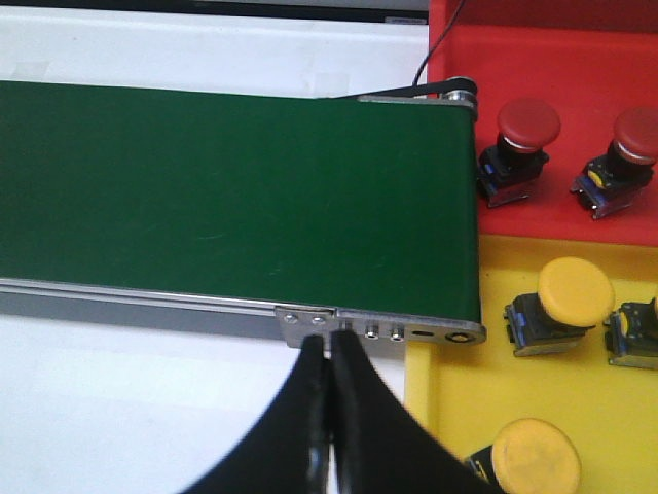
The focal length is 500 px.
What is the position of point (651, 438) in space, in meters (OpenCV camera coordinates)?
(0.190, 0.119, 0.297)

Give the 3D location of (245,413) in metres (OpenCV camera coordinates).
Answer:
(-0.050, 0.112, 0.319)

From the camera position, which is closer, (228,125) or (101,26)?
(228,125)

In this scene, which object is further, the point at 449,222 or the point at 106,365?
the point at 106,365

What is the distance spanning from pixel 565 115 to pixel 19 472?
1.530ft

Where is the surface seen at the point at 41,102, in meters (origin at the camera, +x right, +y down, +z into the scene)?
(-0.198, -0.093, 0.357)

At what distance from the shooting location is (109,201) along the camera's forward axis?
314mm

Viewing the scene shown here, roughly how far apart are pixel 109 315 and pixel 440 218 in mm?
235

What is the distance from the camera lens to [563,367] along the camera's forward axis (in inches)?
12.60

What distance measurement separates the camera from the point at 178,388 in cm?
32.9

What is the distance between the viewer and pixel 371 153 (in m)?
0.324

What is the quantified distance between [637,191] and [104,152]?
35.8 cm

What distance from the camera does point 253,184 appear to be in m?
0.316

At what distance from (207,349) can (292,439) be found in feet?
0.927

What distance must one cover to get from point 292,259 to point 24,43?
40.4 centimetres

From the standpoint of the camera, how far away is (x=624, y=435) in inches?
11.76

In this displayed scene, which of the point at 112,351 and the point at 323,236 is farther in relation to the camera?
the point at 112,351

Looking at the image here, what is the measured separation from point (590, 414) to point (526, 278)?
92mm

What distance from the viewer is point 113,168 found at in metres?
0.327

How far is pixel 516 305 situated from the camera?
0.310 m

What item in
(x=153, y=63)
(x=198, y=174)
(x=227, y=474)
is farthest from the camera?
(x=153, y=63)

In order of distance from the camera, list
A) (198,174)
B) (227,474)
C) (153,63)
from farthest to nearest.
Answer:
(153,63) > (198,174) > (227,474)

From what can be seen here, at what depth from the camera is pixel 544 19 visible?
462mm
